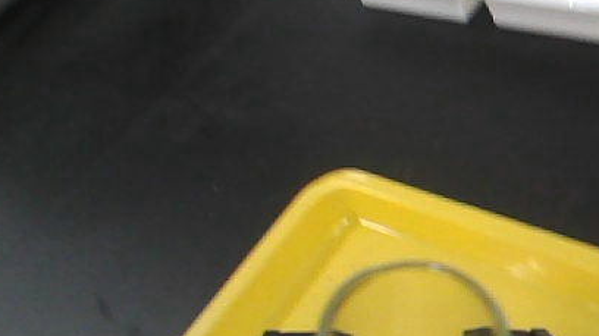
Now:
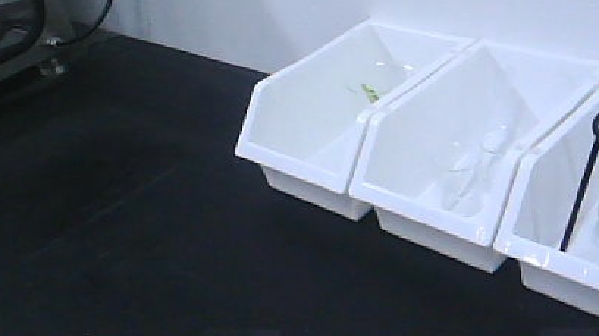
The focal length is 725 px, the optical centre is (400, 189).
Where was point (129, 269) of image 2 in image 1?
[240, 117]
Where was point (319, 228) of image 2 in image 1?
[426, 38]
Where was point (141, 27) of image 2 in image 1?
out of view
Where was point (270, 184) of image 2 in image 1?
[364, 3]
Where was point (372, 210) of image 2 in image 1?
[482, 6]
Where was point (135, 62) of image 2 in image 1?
out of view
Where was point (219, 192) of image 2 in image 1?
[311, 22]
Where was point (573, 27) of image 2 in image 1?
out of view
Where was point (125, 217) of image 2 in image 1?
[223, 66]
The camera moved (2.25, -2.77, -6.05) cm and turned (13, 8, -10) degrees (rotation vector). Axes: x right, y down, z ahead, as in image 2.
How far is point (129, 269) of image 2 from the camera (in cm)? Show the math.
In image 1: (240, 117)
Lens distortion: small
Corrected for the turn = (240, 117) rotated by (-13, -8, 10) degrees = (131, 245)
Parallax in y = 245 - 269 = -24 px
Pixels from centre = 245 - 189 = 56 px
Depth = (focal length * move down - pixels from centre * move ahead) / parallax = (725 * (-2.77) - 56 * (-6.05)) / (-24) = (-2008.25 - (-338.8)) / (-24) = -1669.45 / (-24) = 69.6 cm
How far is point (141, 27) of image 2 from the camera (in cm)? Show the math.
In image 1: out of view, so can't triangulate
Depth: about 118.5 cm
